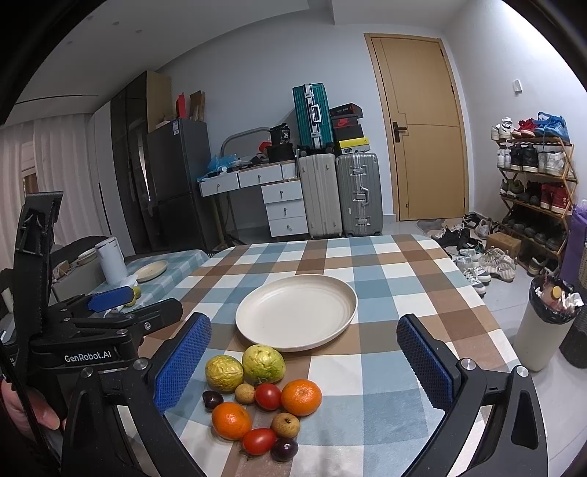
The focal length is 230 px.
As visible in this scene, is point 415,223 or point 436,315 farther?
point 415,223

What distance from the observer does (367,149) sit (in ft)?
5.749

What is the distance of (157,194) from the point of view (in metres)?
2.035

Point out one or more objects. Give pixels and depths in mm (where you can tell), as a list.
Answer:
- bin (542, 322)
- bare cream plate (296, 312): 376 mm

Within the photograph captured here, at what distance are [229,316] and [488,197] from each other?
2.540 meters

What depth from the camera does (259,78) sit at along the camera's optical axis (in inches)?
73.99

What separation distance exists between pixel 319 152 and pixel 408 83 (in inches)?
53.78

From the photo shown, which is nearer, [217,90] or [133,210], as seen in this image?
[217,90]

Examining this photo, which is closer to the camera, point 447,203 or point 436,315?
point 436,315

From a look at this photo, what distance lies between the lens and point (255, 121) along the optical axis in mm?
2094

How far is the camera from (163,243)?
2373mm

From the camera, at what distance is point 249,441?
0.487 feet

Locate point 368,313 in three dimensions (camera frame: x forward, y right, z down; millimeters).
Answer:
(346, 105, 97)

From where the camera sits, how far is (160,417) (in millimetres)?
42

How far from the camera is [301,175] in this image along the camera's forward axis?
1803 millimetres

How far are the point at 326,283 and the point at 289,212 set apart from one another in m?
1.599

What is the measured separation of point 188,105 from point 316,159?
188.1 cm

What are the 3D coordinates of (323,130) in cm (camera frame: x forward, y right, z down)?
(168.4, 16.5, -103.2)
